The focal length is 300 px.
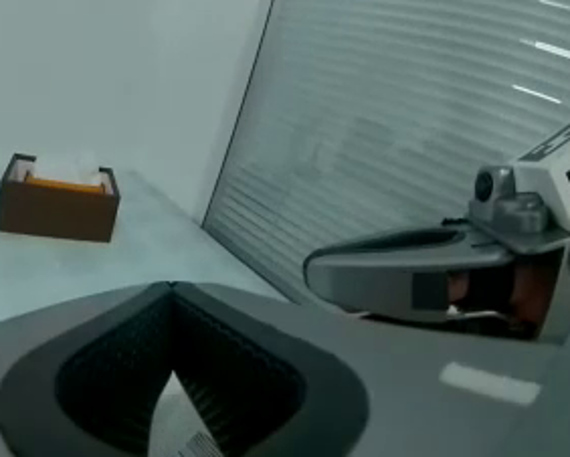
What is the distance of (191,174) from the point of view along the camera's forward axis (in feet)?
2.29

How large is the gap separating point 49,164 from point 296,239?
18.72 inches

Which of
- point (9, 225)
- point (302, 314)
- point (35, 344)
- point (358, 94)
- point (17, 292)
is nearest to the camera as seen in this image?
point (35, 344)

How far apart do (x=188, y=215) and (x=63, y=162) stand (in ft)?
1.11

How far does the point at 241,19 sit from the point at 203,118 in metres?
0.24

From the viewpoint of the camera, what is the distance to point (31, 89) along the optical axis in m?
0.45

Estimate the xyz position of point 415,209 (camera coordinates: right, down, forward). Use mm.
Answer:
(207, -24, 506)

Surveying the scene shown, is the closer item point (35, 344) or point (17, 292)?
point (35, 344)

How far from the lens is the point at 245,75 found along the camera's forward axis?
58.4 centimetres

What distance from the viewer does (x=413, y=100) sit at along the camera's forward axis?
0.47 meters

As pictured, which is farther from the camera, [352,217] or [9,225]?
[352,217]

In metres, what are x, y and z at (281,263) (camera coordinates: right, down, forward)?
(-0.005, 0.070, 0.631)

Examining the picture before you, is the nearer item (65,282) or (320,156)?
(65,282)

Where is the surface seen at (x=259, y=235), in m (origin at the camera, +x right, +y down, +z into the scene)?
(-0.051, 0.015, 0.645)

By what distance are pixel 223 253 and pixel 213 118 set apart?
0.983 ft

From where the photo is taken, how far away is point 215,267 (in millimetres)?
569

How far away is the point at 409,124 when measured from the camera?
19.08 inches

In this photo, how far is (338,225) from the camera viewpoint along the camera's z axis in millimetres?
568

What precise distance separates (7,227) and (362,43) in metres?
0.68

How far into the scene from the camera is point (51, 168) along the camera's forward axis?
404 millimetres

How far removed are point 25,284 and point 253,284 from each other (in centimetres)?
38.0

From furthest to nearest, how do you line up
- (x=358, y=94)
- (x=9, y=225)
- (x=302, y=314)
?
(x=358, y=94), (x=9, y=225), (x=302, y=314)

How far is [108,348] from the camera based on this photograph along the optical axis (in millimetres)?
70
